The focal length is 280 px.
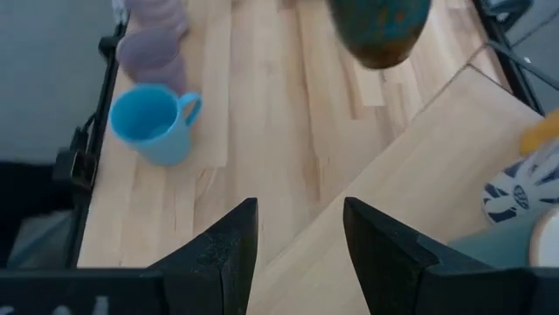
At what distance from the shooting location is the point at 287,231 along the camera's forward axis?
1.315ft

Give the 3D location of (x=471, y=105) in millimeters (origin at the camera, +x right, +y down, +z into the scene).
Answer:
(228, -63, 329)

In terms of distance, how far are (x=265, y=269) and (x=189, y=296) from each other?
0.710ft

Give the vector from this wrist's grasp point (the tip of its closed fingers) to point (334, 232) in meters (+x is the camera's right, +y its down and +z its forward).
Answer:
(0.043, 0.049, 0.153)

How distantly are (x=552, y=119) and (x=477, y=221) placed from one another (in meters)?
0.129

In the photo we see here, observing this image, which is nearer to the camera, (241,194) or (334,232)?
(334,232)

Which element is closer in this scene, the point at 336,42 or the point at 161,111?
the point at 161,111

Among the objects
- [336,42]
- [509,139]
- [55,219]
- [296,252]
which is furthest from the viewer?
[336,42]

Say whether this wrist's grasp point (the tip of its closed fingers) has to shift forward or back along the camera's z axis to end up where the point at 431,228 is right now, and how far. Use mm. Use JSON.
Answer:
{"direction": "forward", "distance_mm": 160}

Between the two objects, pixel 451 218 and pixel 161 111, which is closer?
pixel 451 218

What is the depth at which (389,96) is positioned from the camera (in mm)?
507

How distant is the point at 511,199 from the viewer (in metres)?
0.245

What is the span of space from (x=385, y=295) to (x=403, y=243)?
17 mm

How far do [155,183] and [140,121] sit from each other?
3.66 inches

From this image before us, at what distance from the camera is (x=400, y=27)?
0.256m

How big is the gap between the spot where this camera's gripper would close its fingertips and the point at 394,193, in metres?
0.202

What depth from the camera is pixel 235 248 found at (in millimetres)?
68

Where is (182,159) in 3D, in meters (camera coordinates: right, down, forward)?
(-0.146, 0.001, 0.434)

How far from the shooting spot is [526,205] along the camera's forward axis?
0.758 ft

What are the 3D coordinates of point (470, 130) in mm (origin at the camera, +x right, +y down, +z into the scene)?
(218, -32, 316)

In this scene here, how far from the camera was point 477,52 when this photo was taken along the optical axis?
54.4cm

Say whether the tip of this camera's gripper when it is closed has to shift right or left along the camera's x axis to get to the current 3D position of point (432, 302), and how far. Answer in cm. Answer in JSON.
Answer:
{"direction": "right", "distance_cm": 2.0}

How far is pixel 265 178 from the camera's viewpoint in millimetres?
431

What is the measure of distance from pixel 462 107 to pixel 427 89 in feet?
0.691

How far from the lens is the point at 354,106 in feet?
1.620

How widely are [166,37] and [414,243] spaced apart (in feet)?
1.451

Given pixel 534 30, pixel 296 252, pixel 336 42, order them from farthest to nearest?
pixel 534 30 → pixel 336 42 → pixel 296 252
